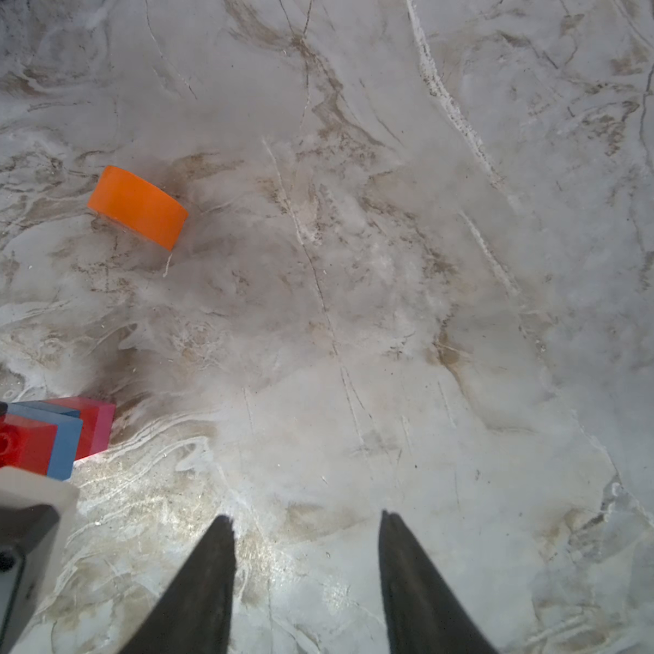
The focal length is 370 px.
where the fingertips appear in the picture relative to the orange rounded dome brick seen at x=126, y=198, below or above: below
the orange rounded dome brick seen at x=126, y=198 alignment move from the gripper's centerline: 126 millimeters left and 47 millimeters up
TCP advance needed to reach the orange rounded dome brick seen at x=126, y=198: 195 millimeters
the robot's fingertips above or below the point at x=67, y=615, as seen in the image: above
